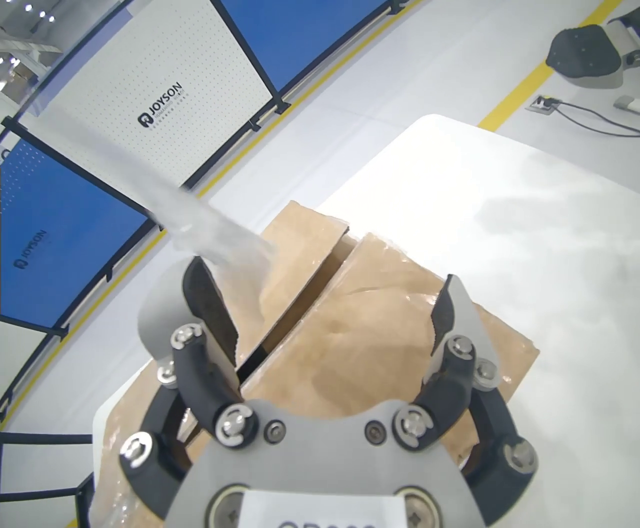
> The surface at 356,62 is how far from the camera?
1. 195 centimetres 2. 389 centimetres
1
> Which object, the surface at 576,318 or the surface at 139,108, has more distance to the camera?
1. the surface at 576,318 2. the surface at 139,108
2
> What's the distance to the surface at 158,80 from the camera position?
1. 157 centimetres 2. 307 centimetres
1
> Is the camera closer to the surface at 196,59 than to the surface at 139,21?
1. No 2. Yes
1
